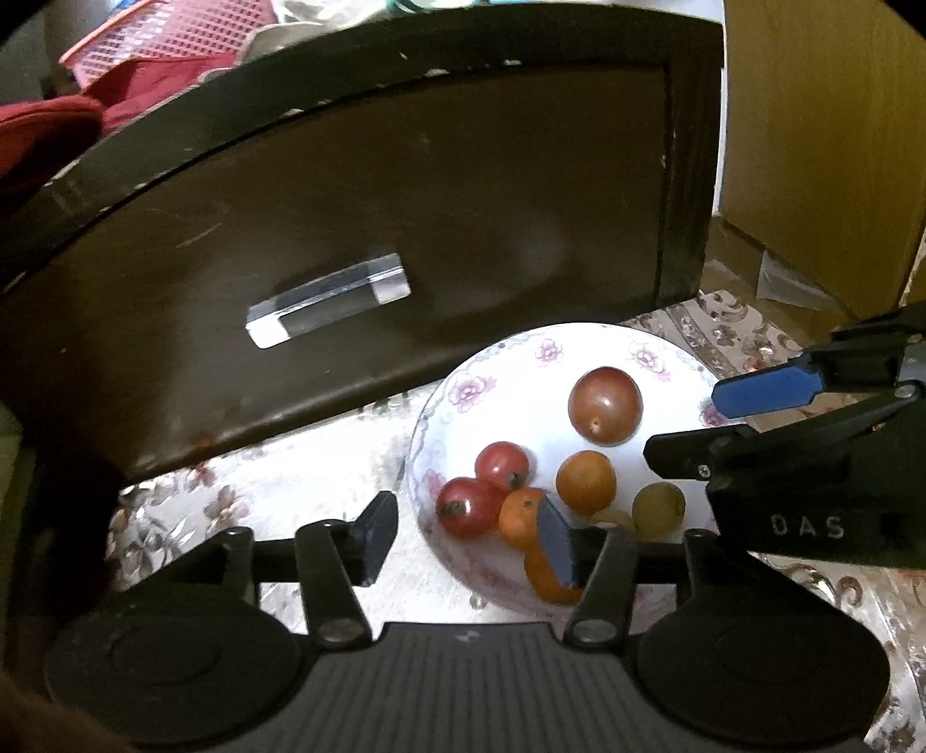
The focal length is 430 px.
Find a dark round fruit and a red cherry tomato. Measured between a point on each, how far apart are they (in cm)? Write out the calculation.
Dark round fruit: pixel (606, 404), depth ≈ 21.2 cm
Red cherry tomato: pixel (467, 505), depth ≈ 18.8 cm
Offset across the image ≈ 8.4 cm
Depth offset = 21.2 - 18.8 = 2.4 cm
Straight-line distance = sqrt(offset across the image^2 + depth offset^2) = sqrt(8.4^2 + 2.4^2) = 8.7 cm
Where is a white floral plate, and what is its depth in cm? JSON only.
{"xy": [513, 390], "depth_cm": 26.2}
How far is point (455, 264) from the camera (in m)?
0.239
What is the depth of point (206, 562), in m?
0.078
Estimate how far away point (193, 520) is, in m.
0.245
